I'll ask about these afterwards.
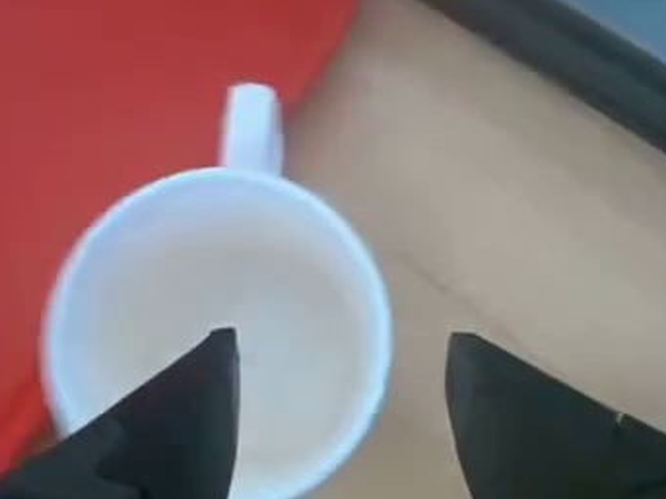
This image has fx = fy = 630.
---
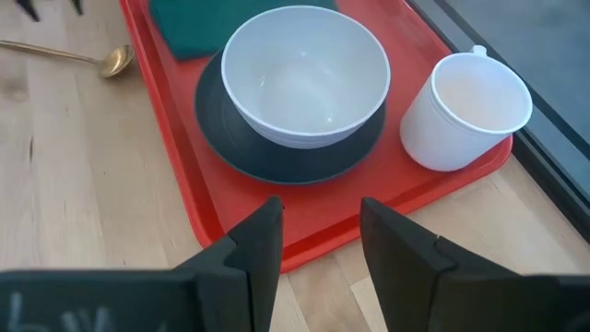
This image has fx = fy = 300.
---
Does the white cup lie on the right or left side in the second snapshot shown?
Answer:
right
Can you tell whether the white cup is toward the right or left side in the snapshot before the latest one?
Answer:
left
